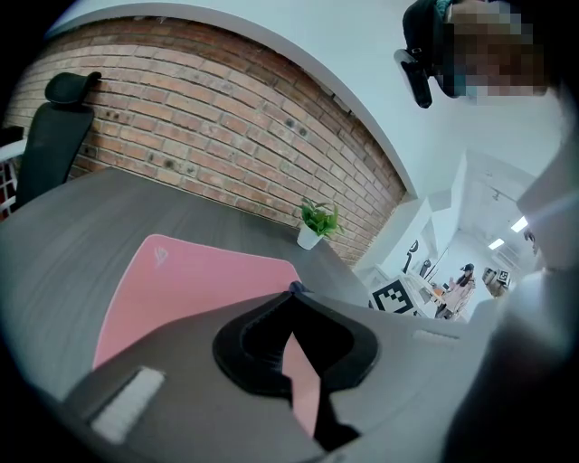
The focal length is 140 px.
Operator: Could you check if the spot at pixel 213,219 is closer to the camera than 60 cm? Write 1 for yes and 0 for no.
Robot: 1
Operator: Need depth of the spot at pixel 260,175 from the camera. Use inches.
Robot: 22.4 in
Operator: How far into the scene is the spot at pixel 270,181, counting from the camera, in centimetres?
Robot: 59.6 cm
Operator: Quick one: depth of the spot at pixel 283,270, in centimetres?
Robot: 38.8 cm
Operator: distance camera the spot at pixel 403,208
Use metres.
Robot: 0.990 m
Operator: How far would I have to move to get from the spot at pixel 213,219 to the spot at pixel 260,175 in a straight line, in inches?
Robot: 10.8 in
